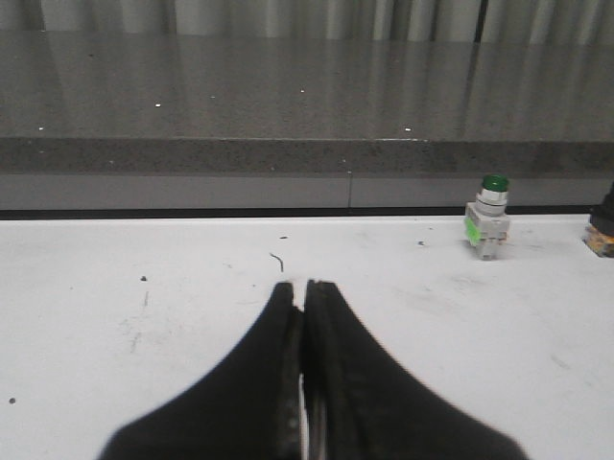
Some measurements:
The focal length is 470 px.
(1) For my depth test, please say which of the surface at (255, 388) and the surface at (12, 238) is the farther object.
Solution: I'd go with the surface at (12, 238).
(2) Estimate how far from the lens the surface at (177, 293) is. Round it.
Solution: About 41 cm.
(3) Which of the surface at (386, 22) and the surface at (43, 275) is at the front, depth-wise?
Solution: The surface at (43, 275), by the look of it.
